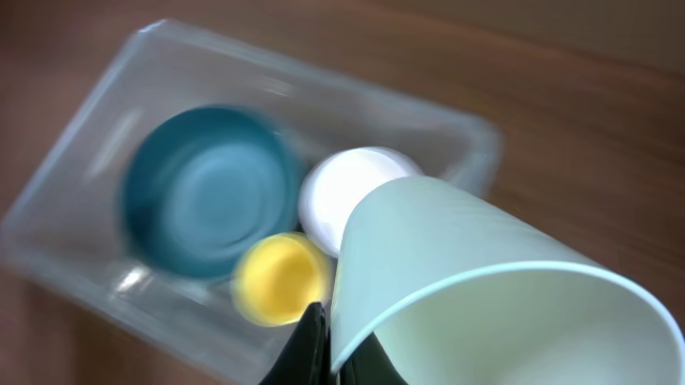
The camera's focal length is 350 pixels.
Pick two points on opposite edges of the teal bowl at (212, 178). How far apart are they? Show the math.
Real span ≈ 19.1 cm
Opposite edges: (131, 243), (280, 139)
Span in pixels = √((280 − 131)² + (243 − 139)²) = 182 px
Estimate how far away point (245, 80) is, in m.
0.398
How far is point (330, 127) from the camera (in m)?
0.421
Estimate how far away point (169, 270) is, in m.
0.352
